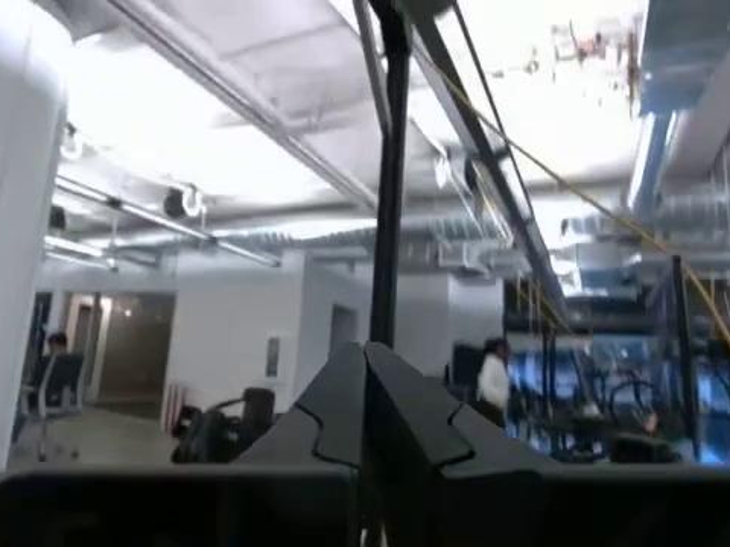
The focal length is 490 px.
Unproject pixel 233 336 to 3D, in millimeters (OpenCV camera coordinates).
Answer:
(-1314, 627, 4839)

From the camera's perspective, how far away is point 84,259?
16.206 ft

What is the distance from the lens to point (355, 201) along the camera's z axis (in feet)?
13.470

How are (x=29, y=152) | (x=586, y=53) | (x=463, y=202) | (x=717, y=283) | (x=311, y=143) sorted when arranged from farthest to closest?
(x=717, y=283) → (x=463, y=202) → (x=311, y=143) → (x=586, y=53) → (x=29, y=152)

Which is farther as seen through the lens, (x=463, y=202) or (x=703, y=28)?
(x=463, y=202)

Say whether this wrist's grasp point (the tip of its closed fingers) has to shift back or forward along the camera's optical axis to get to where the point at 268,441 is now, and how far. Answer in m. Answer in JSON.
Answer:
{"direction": "back", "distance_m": 0.046}

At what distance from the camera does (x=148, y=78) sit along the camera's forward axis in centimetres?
295.4

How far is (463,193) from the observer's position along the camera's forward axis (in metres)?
3.888

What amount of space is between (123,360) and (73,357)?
872 mm

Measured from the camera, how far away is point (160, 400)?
184.24 inches

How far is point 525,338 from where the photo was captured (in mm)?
4772

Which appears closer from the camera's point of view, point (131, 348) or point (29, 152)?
point (29, 152)

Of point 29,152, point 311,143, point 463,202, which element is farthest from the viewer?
point 463,202

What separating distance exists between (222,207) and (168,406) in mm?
2012

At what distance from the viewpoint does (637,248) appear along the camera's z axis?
4.570 meters

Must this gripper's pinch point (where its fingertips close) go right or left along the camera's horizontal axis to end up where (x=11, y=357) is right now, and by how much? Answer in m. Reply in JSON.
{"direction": "left", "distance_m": 1.642}

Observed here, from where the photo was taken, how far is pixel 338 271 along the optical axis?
17.393ft

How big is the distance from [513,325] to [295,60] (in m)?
3.189

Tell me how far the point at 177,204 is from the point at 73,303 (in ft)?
5.557

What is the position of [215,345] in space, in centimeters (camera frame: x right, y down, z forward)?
(-149.7, 71.9, 482.6)

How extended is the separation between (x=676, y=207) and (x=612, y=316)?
1223 mm

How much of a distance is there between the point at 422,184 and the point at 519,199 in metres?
1.126

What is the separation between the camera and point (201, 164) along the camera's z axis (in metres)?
3.973

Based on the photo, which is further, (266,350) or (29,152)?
(266,350)

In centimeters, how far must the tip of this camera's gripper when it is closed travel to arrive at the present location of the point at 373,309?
74.6

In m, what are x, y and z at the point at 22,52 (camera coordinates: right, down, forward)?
(-1.581, -1.024, 2.145)

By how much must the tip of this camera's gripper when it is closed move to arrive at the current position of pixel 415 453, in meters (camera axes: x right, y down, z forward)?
(0.006, 0.005, -0.042)
